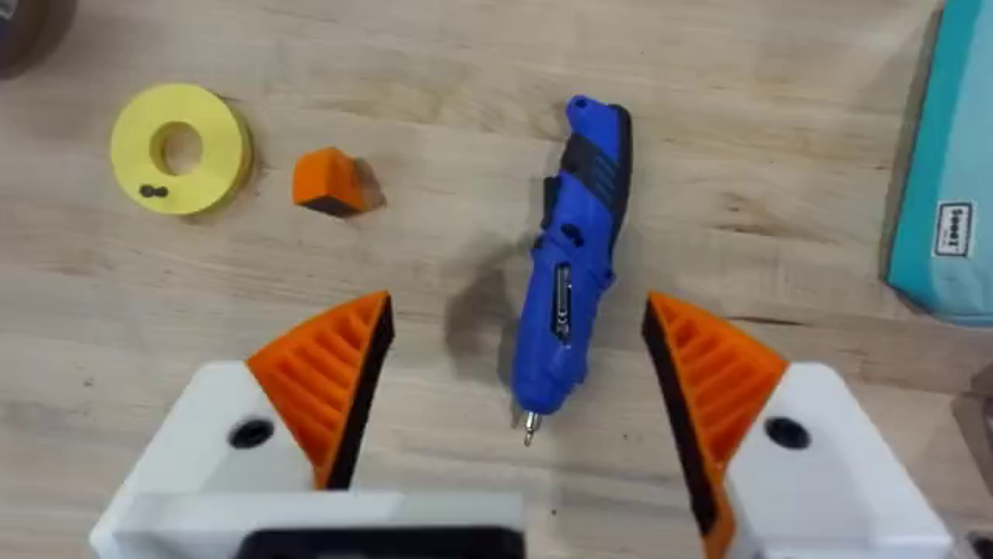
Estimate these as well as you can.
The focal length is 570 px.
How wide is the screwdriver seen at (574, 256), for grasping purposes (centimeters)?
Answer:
5.4 centimeters.
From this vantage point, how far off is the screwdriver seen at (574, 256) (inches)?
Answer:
14.0 inches.
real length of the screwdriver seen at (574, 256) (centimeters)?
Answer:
20.1 centimeters.
